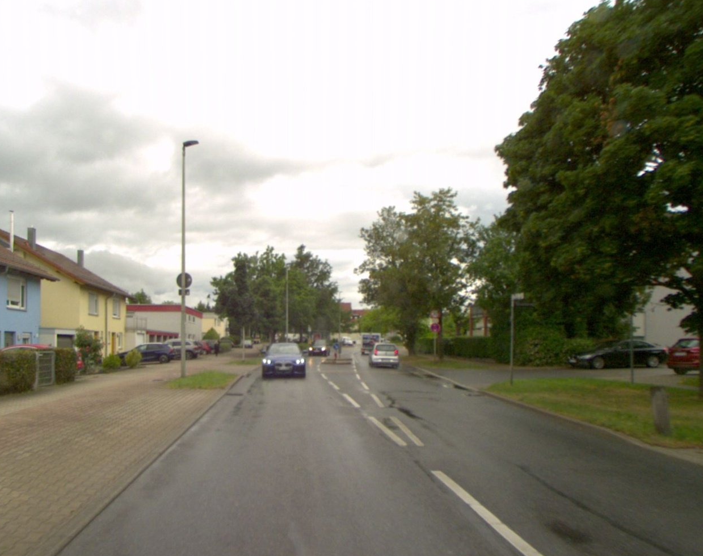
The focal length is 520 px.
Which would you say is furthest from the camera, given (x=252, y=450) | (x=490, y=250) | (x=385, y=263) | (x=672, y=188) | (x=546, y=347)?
(x=385, y=263)

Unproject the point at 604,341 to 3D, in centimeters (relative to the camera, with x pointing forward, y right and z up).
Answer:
(2866, 1275, -346)

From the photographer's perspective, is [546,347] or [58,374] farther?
[546,347]

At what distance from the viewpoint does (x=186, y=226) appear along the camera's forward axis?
1880cm

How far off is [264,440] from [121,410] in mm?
4348

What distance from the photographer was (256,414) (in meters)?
10.8

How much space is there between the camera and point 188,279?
1861cm

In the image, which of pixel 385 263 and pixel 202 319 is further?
pixel 202 319

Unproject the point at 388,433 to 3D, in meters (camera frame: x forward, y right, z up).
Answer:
(8.61, 0.57, -2.63)

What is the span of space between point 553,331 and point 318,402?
20.2 meters

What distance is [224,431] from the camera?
8.95m

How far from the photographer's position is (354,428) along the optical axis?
29.9ft

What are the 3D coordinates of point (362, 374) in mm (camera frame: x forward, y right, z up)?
(21951, 348, -4158)

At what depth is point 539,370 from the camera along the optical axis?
25.2 metres

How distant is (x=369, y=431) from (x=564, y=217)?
6.83 m

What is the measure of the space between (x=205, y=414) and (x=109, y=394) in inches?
178

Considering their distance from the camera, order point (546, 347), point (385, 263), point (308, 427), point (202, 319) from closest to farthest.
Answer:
point (308, 427) → point (546, 347) → point (385, 263) → point (202, 319)

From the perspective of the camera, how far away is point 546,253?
12.4 metres

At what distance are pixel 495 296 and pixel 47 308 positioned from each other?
89.9 feet

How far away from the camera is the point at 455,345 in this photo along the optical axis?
42.3 m

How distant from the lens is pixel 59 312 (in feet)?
101

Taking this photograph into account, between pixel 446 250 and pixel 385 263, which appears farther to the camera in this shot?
pixel 385 263

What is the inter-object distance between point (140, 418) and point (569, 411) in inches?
342
